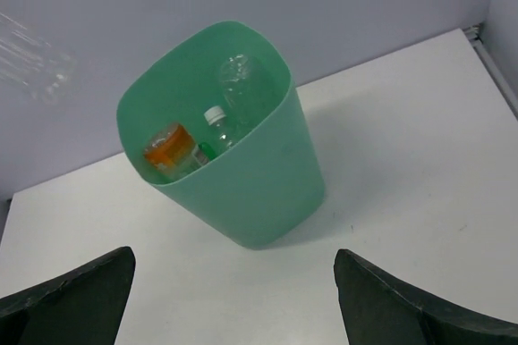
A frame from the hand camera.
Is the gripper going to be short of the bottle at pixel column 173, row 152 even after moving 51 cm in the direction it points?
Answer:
No
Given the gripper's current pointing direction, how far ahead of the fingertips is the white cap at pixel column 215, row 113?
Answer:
It's 37.5 cm.
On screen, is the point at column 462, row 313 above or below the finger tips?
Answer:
In the 2D image, the point at column 462, row 313 is below the finger tips.
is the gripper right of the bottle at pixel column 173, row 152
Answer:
Yes
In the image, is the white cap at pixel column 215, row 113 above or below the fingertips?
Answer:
The white cap at pixel column 215, row 113 appears above the fingertips in the image.
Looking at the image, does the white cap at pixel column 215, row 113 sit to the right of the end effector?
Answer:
No
